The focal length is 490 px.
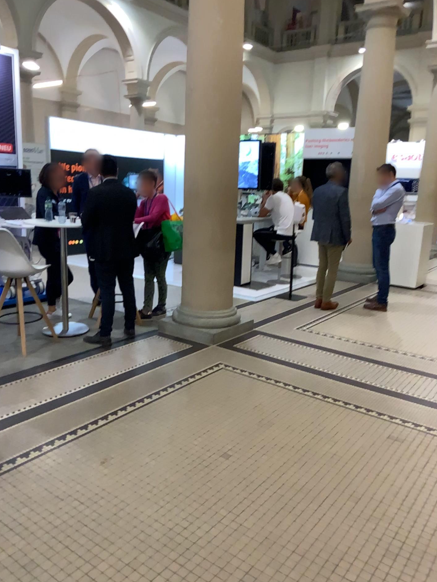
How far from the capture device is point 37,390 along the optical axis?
3494 mm

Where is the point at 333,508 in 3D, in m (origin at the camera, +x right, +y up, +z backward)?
(0.55, -1.04, -2.35)

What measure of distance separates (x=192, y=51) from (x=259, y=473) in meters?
3.63

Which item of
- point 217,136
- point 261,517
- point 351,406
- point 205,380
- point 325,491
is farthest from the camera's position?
point 217,136

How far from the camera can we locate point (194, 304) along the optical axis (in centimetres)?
483

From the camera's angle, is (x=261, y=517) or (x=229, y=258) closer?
(x=261, y=517)

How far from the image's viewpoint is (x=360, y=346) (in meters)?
4.69

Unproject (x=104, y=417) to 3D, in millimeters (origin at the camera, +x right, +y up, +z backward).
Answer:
(-726, -809, -3112)

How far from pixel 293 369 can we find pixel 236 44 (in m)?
2.92

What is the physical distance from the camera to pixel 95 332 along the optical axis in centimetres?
471

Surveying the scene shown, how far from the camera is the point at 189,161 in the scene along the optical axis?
4.57 meters

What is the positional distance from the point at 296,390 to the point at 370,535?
1544 mm

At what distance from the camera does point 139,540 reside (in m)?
2.09

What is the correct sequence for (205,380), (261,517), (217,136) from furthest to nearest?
1. (217,136)
2. (205,380)
3. (261,517)

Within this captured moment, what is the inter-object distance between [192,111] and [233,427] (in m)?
2.90

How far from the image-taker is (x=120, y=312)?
4653 millimetres

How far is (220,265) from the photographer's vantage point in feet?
15.6

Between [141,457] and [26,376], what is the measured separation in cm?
150

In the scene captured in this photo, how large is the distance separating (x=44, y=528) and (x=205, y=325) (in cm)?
279

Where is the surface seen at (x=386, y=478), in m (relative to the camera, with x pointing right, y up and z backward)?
(0.89, -0.99, -2.60)

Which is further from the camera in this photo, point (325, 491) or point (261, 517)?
point (325, 491)

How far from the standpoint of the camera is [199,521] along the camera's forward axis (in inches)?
87.1

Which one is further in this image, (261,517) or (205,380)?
(205,380)
